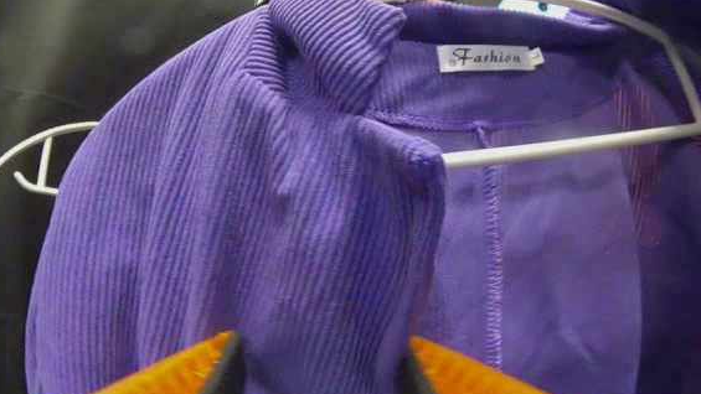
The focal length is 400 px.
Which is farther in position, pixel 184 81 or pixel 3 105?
pixel 3 105

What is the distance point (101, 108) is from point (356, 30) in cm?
61.9

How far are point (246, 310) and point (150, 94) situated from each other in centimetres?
12.0

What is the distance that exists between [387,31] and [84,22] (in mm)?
688

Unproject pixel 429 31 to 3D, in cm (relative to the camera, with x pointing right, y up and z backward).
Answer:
(3.7, 8.4, -16.3)

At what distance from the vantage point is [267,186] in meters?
0.14

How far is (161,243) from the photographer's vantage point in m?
0.14

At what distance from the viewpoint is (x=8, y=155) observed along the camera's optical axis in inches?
10.22

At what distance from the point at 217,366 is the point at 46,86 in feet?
2.03

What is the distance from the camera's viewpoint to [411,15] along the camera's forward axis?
158 mm

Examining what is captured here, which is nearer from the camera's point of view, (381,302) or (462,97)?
(381,302)

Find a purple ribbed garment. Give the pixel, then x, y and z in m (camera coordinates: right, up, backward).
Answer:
[274,195], at (-0.026, 0.000, -0.133)

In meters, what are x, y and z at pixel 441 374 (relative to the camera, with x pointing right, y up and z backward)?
(0.026, -0.057, -0.099)

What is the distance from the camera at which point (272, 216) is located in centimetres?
13.4

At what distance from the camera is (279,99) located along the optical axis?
0.14 meters

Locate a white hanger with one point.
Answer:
(584,145)

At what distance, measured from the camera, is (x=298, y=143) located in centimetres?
13.6

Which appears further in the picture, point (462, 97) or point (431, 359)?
point (462, 97)

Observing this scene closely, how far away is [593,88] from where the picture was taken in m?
0.17
